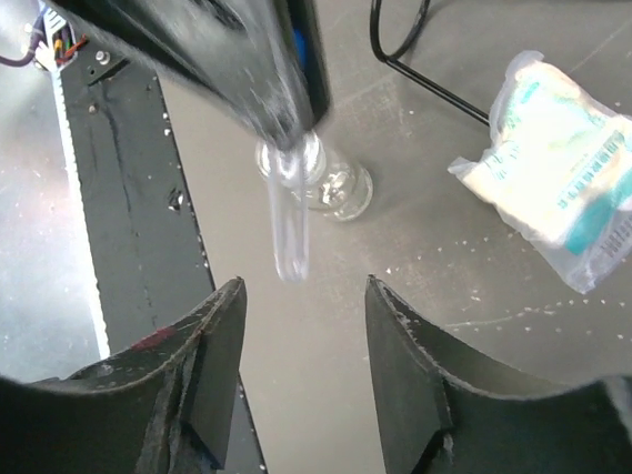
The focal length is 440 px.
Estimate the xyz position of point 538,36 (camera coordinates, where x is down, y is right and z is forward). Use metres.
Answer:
(-0.130, 0.143, 0.276)

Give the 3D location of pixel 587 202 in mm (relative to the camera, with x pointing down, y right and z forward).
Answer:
(-18, 142, 226)

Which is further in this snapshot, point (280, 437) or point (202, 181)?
point (202, 181)

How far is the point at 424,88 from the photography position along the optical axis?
0.302 metres

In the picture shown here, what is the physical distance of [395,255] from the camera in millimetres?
292

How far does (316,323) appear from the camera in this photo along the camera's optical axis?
30.7cm

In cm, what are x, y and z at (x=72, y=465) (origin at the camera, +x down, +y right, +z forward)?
(2.5, -2.7, 4.7)

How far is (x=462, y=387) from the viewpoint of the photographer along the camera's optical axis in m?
0.064

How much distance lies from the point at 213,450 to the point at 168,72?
0.327 ft

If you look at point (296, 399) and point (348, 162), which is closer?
point (348, 162)

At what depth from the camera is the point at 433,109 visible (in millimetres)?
297

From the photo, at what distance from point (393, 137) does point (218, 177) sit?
0.149 meters

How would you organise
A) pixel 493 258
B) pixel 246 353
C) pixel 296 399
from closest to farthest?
pixel 493 258
pixel 296 399
pixel 246 353

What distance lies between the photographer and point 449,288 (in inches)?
10.82

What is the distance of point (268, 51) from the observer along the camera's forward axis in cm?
11.4

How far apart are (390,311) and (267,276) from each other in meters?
0.225

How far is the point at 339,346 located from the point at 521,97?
0.190 m

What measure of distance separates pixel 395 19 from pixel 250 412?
30.9cm

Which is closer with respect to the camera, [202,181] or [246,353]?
[246,353]

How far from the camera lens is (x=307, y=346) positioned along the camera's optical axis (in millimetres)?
307

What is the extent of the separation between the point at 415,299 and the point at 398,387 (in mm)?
194

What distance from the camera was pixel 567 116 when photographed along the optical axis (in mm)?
225

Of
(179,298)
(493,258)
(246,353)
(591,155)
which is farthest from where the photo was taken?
(179,298)
